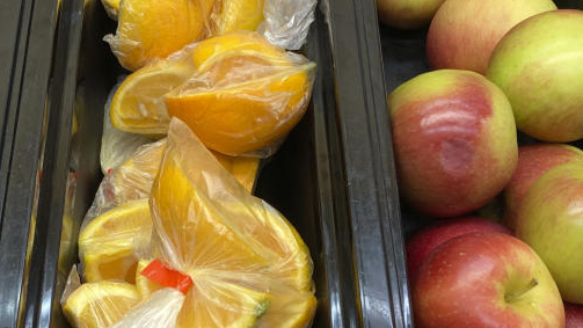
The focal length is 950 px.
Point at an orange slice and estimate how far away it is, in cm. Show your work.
Position in the image: (242, 101)
Opposite edges: (168, 113), (311, 90)
Apparent size = √((311 − 168)² + (113 − 90)²) = 145 px
Real size ≈ 6.2 cm
Depth = focal length × real size / apparent size = 950 × 6.2 / 145 = 40.6 cm
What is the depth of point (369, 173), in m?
0.385
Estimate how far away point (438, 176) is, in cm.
40.7
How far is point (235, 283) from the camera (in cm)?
35.1
